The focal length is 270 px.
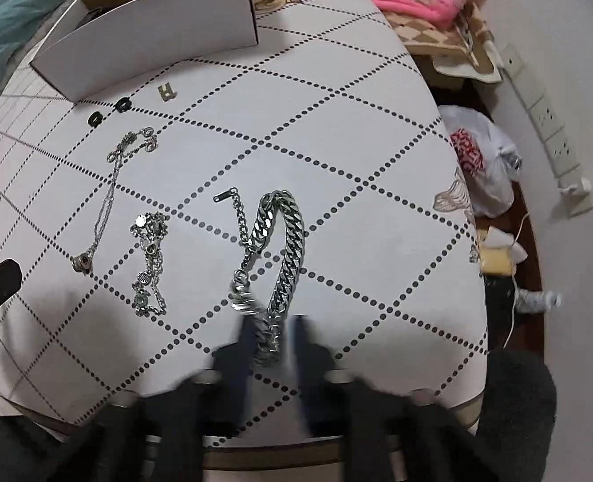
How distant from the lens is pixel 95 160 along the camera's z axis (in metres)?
0.149

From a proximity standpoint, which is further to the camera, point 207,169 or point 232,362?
point 207,169

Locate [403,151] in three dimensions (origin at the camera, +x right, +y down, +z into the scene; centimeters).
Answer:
(6.4, -5.3, 14.8)

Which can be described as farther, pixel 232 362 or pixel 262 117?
pixel 262 117

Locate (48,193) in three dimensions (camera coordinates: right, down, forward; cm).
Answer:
(-19.0, -4.1, 14.5)

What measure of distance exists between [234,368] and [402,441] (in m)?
0.061

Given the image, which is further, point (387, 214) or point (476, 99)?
point (476, 99)

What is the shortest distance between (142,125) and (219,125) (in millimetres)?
58

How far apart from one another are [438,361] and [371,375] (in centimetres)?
3.9

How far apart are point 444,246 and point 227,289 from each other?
118 millimetres

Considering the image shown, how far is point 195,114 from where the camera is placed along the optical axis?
0.509 feet

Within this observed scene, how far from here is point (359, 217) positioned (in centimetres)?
13.9

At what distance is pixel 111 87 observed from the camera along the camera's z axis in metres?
0.167

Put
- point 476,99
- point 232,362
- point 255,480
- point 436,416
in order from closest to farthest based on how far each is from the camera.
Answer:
point 436,416 → point 232,362 → point 255,480 → point 476,99

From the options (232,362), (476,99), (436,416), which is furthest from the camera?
(476,99)

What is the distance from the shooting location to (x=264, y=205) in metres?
0.140

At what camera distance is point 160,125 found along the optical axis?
15.4 cm

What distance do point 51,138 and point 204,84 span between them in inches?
6.06

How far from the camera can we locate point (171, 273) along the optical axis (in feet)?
0.432

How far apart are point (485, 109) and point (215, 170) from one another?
850 mm

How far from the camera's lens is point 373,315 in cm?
12.7

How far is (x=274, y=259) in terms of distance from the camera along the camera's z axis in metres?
0.134

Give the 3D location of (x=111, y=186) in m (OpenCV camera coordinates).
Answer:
(-0.118, -0.037, 0.144)
